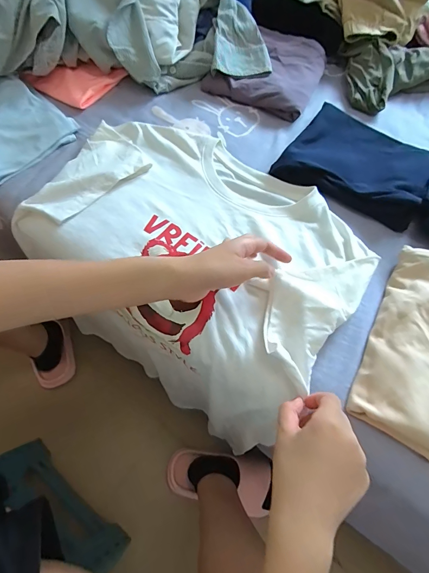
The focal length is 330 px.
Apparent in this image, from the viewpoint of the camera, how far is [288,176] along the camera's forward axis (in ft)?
1.598

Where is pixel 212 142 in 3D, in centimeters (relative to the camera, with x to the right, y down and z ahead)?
(-0.3, -23.9, 52.0)

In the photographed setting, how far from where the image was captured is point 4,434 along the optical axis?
72.4cm

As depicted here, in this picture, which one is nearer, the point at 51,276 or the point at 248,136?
the point at 51,276

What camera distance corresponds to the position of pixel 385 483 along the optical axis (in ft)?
1.150

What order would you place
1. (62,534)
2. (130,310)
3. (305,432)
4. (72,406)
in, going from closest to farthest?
1. (305,432)
2. (130,310)
3. (62,534)
4. (72,406)

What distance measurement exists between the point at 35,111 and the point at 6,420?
0.639 meters

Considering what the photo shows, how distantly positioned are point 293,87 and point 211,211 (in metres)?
0.311

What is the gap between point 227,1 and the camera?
57.3cm

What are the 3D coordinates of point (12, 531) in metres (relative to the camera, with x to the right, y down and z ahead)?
(-0.251, 0.301, 0.419)

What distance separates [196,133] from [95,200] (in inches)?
8.34

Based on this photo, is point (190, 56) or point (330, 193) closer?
point (330, 193)

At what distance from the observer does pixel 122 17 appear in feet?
1.784

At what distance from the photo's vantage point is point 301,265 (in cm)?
41.8

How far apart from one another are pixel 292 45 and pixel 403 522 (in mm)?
764

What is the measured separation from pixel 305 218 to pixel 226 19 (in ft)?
1.386

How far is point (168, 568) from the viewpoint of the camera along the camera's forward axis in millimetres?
619

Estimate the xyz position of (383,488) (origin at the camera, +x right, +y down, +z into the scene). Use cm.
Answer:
(17.6, 20.9, 35.6)

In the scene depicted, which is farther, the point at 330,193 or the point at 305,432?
the point at 330,193

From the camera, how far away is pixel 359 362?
372mm

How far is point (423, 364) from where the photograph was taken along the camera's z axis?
349 mm

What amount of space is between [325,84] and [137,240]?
0.500 metres

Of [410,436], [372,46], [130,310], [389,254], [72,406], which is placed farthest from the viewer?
[72,406]
